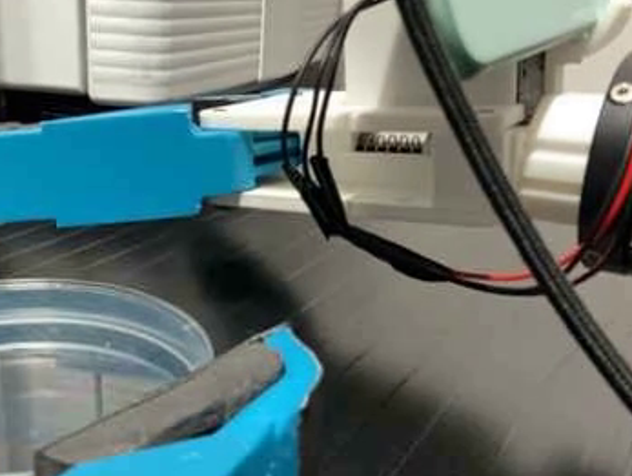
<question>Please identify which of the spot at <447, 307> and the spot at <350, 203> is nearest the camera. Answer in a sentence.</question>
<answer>Between the spot at <350, 203> and the spot at <447, 307>, the nearer to the camera turns out to be the spot at <350, 203>.</answer>
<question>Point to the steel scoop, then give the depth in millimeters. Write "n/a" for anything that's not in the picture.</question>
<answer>n/a</answer>
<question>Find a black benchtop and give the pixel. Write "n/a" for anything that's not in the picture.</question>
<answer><443, 407></answer>
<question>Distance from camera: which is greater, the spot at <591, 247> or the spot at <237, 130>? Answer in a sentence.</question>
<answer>Given the spot at <591, 247> and the spot at <237, 130>, the farther one from the lens is the spot at <237, 130>.</answer>
